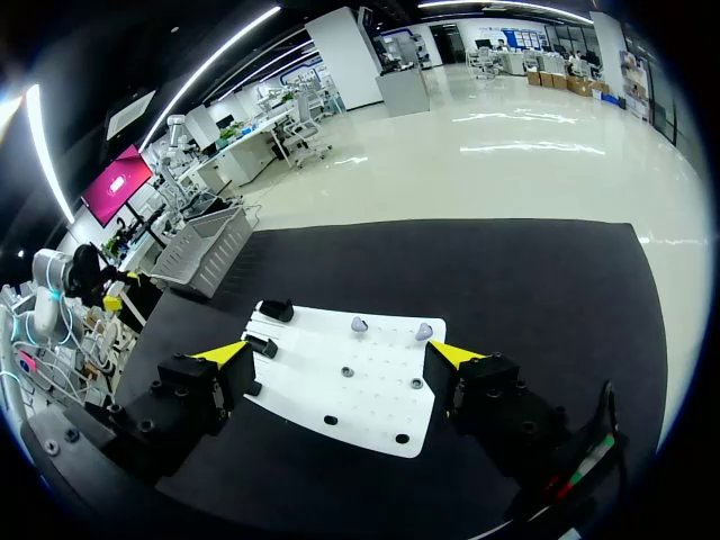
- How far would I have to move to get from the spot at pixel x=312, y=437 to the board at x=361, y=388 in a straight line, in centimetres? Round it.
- 8 cm.
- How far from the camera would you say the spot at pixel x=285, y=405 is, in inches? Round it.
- 10 in.
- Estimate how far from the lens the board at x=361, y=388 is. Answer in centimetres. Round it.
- 23 cm.
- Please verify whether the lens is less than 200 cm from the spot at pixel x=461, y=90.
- No.
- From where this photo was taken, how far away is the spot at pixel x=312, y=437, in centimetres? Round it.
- 22 cm.
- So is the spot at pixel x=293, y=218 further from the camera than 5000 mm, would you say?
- No.
